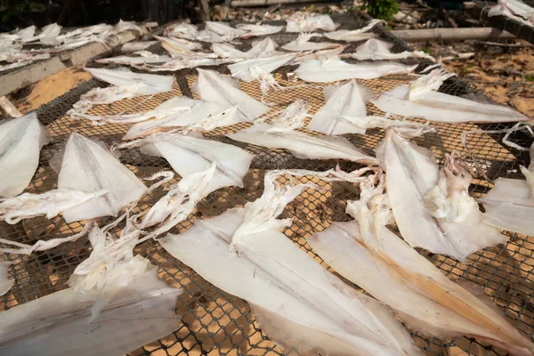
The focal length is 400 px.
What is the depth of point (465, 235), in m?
0.498
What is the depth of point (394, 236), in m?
0.507
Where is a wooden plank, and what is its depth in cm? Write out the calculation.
Pixel: (451, 34)
Edges: (391, 32), (514, 36)
Size in the image = √((514 - 391)² + (36 - 32)²) = 123 px
Real size ≈ 36.3 cm
Depth = focal length × real size / size in the image = 400 × 36.3 / 123 = 118.0 cm
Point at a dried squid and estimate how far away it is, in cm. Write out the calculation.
Pixel: (440, 103)
Edges: (380, 94), (528, 117)
Size in the image = √((528 - 380)² + (117 - 94)²) = 150 px
Real size ≈ 26.4 cm
Depth = focal length × real size / size in the image = 400 × 26.4 / 150 = 70.4 cm
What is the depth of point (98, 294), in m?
0.464
